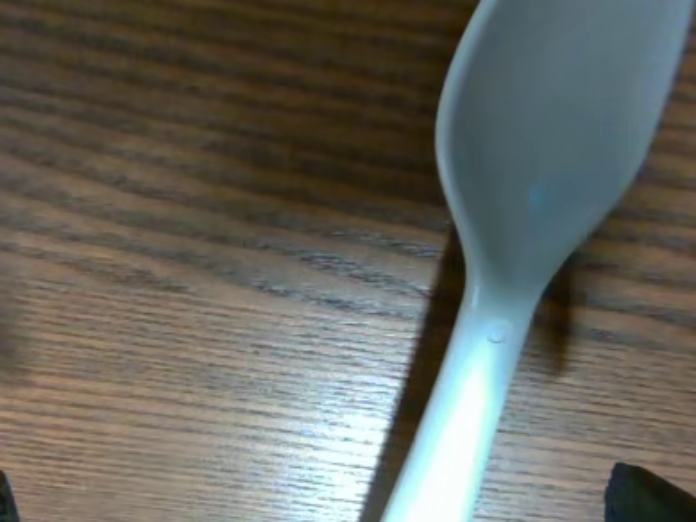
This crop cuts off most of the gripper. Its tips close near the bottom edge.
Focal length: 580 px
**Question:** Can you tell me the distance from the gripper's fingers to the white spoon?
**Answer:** 3.1in.

